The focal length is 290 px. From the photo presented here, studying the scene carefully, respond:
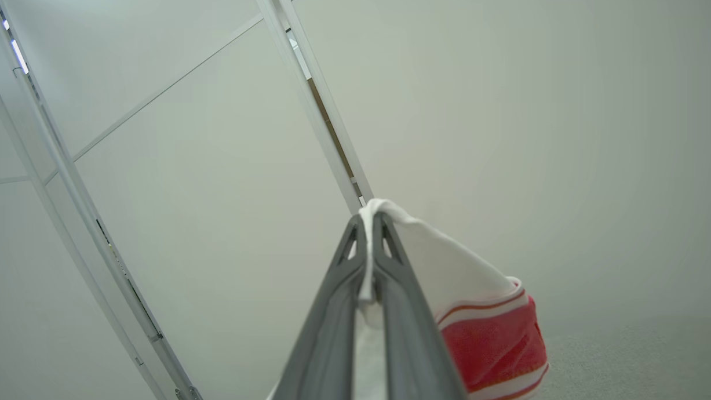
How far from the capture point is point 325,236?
33.65 inches

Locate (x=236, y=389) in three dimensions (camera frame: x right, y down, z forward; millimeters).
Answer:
(-454, 722, 1075)

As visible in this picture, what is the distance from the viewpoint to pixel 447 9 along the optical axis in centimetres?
65.9

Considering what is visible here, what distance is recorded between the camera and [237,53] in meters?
0.822

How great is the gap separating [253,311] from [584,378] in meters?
0.903

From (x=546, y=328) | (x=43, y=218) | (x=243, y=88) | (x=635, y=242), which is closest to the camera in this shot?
(x=635, y=242)

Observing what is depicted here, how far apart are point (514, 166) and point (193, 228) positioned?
1.000 m

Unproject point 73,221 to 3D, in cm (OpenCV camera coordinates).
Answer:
(-109.1, 8.4, 107.9)

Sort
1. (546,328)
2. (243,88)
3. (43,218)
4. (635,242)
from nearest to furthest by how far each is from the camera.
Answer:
1. (635,242)
2. (546,328)
3. (243,88)
4. (43,218)

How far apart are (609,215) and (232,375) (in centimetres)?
129.7

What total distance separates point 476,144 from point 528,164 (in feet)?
0.426

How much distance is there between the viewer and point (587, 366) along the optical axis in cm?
43.8

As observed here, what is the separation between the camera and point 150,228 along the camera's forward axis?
3.384 ft

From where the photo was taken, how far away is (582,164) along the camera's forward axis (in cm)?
64.0

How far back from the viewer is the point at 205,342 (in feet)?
3.505

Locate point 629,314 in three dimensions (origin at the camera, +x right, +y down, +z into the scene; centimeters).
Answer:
(67.3, 28.2, 66.7)

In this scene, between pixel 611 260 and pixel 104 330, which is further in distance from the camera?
pixel 104 330

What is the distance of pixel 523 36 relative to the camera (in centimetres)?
62.6

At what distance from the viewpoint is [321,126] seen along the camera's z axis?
799 mm

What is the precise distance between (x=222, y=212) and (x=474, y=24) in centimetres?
88.9

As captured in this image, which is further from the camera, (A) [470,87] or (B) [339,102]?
(B) [339,102]

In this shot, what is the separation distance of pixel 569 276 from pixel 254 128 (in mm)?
939

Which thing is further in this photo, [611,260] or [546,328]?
[546,328]
